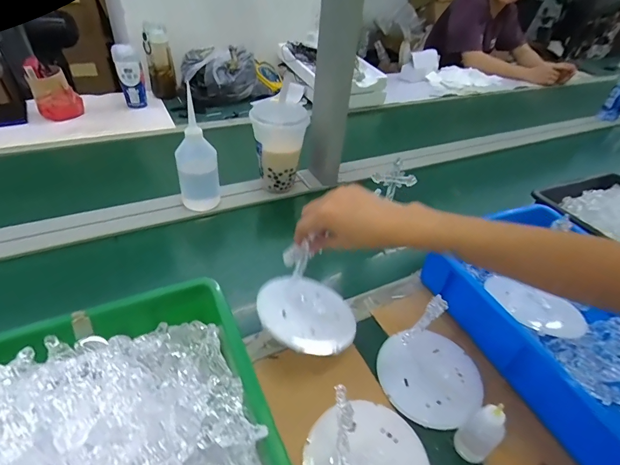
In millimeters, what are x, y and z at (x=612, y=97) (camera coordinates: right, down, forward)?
(1074, -478, 1291)

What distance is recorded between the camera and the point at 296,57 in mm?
1260

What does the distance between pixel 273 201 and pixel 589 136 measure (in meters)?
1.128

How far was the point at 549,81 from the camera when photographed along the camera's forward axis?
1.761 m

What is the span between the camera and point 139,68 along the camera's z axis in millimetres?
1018

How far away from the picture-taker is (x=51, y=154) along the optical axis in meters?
0.919

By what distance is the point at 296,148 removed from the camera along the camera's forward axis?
72.7cm

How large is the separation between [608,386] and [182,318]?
54.6 centimetres

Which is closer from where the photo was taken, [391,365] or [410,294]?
[391,365]

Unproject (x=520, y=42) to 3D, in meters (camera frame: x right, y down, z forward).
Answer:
(1.211, -1.093, 2.096)

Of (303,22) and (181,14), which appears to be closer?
(303,22)

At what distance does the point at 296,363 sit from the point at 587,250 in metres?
0.339

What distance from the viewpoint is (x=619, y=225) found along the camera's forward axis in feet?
2.066

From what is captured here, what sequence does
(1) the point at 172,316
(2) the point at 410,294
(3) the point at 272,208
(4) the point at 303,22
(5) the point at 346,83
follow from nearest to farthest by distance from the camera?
(1) the point at 172,316 → (2) the point at 410,294 → (5) the point at 346,83 → (3) the point at 272,208 → (4) the point at 303,22

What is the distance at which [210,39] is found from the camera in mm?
1480

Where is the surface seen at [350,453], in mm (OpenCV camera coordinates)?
(43, 236, 388)

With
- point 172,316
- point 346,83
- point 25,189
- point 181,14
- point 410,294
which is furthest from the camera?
point 181,14

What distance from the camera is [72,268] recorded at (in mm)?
765

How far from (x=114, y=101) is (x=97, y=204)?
317 millimetres

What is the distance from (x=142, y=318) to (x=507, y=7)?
2.546 meters

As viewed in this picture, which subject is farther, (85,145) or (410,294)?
(85,145)

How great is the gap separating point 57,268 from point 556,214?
970 millimetres

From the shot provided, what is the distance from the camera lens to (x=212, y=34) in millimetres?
1463
